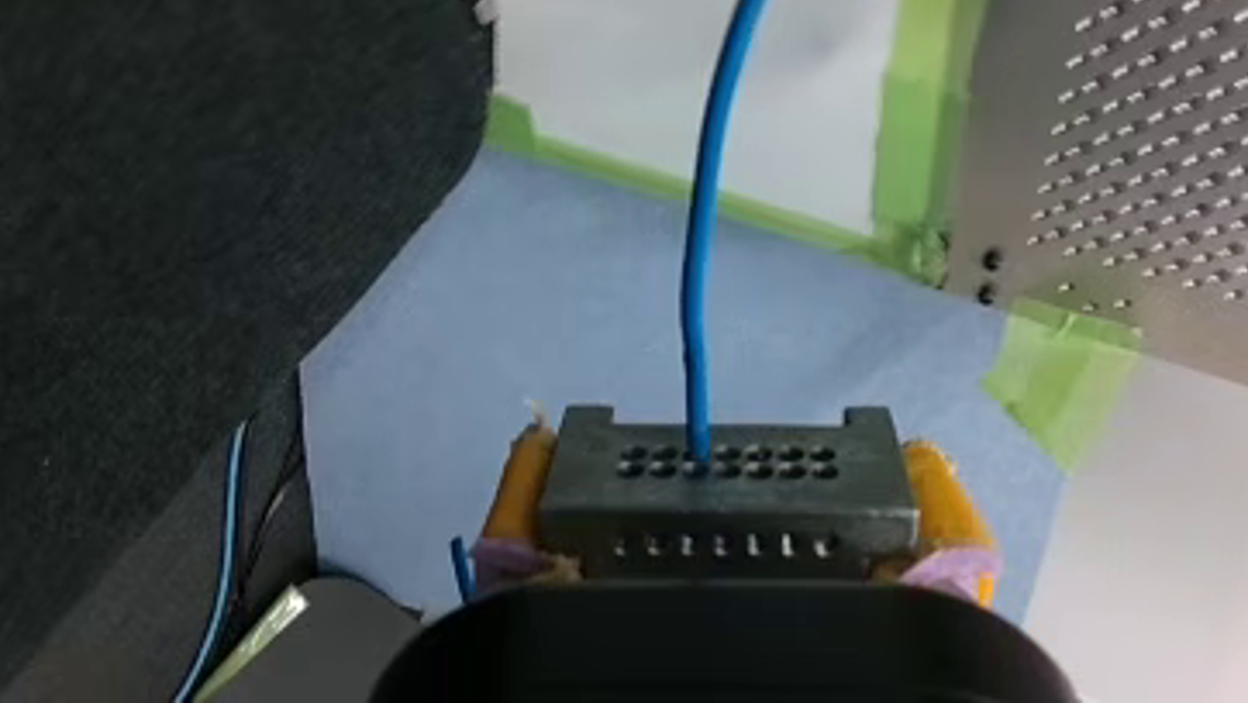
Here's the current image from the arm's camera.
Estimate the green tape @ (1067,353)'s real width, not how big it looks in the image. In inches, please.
The green tape @ (1067,353): about 2.6 in.
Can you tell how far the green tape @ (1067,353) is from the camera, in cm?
The green tape @ (1067,353) sits about 61.1 cm away.
